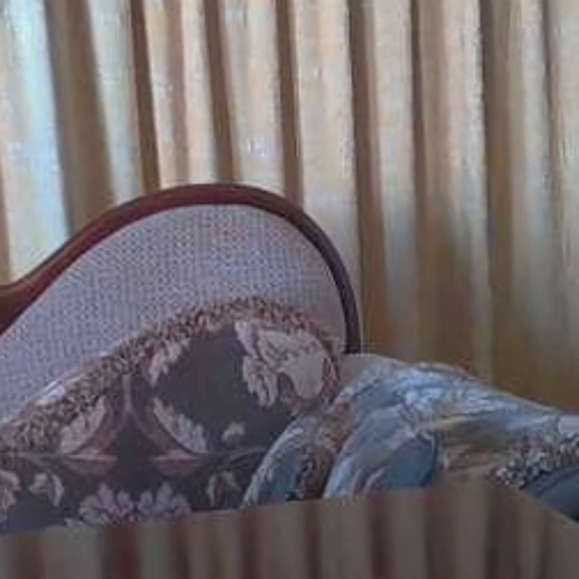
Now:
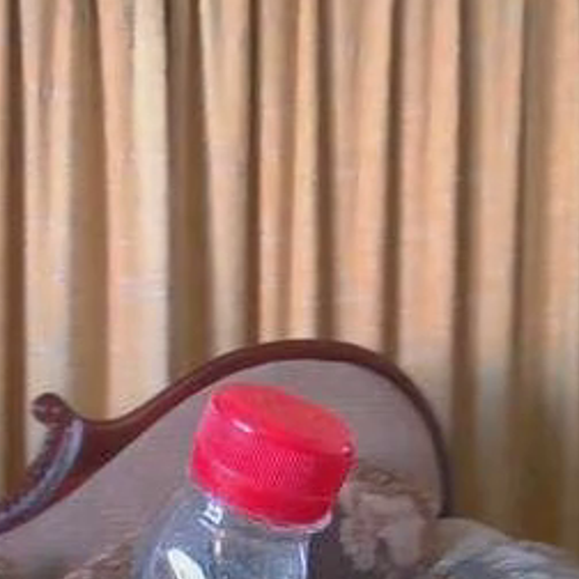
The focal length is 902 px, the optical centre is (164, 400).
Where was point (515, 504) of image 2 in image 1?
[427, 336]
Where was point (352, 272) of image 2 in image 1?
[249, 117]
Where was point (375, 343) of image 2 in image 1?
[276, 187]
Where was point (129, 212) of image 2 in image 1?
[10, 71]
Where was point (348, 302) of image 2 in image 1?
[247, 149]
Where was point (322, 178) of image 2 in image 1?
[210, 19]
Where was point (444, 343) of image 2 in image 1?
[347, 183]
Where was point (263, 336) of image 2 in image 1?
[159, 188]
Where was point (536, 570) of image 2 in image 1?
[432, 387]
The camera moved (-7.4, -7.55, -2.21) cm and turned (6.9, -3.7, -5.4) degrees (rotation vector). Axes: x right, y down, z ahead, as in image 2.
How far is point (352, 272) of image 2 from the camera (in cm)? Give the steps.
In image 1: (249, 117)
Lens distortion: small
Without the rotation = (249, 117) rotated by (-6.9, 3.7, 5.4) degrees = (326, 242)
Shift in y = 242 - 272 = -30 px
Pixels from centre = 242 - 400 = -158 px
Depth = (focal length * move down - pixels from centre * move ahead) / shift = (902 * (-7.55) - (-158) * (-2.21)) / (-30) = (-6810.1 - 349.18) / (-30) = -7159.28 / (-30) = 238.6 cm
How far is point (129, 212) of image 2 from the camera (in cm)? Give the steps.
In image 1: (10, 71)
Lens distortion: small
Without the rotation = (10, 71) rotated by (-6.9, 3.7, 5.4) degrees = (99, 182)
Shift in x = 99 - 129 = -30 px
Pixels from centre = 99 - 164 = -65 px
Depth = (focal length * move right - pixels from centre * move ahead) / shift = (902 * (-7.4) - (-65) * (-2.21)) / (-30) = (-6674.8 - 143.65) / (-30) = -6818.45 / (-30) = 227.3 cm
